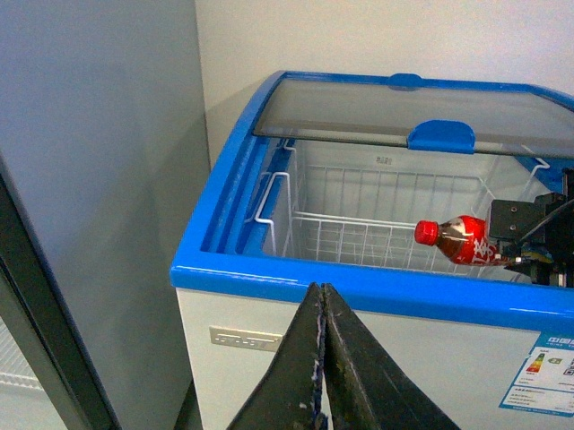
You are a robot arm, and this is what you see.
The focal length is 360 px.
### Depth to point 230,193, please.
About 0.396 m

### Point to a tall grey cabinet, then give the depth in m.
91,179, 0.454 m

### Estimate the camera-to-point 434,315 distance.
About 0.285 m

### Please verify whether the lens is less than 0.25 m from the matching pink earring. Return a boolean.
I can't see the matching pink earring here.

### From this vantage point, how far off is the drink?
About 0.384 m

